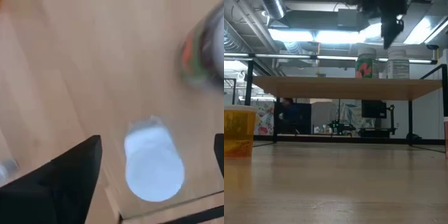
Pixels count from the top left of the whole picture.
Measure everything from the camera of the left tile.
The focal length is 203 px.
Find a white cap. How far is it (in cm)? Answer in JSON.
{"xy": [154, 163], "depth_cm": 14.1}
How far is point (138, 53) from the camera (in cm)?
20.2
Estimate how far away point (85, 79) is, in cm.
35.2
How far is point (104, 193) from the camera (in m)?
0.371
